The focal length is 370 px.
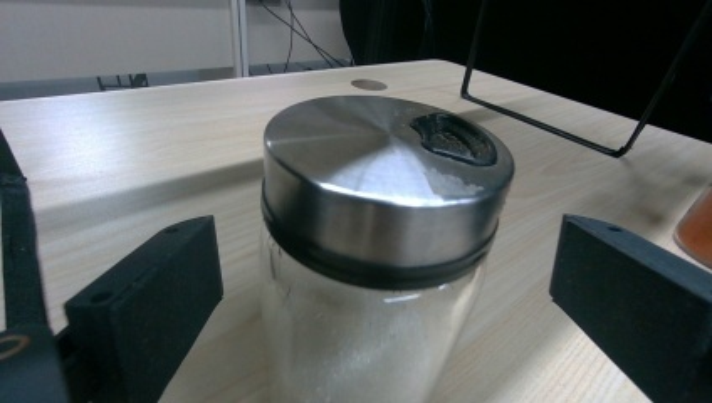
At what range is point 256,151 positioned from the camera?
0.857 ft

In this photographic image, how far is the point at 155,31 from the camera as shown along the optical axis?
1.335 metres

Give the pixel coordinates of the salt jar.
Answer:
(378, 252)

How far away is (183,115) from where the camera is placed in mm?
304

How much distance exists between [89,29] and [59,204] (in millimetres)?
1400

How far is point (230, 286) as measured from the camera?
15.6 cm

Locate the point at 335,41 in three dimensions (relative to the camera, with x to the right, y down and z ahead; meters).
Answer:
(-0.101, -0.787, 1.776)

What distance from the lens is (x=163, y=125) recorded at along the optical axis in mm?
284

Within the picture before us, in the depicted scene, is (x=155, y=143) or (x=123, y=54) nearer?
(x=155, y=143)

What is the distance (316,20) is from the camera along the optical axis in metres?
1.676

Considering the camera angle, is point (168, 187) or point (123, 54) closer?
point (168, 187)

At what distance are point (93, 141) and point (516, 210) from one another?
0.288m

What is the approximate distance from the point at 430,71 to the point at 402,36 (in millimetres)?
995

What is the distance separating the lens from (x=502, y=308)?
0.524 feet

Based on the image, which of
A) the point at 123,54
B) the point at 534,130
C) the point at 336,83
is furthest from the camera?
the point at 123,54

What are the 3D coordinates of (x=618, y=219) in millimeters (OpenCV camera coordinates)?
(169, 11, 233)

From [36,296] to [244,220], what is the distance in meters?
0.088

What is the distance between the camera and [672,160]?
0.333m
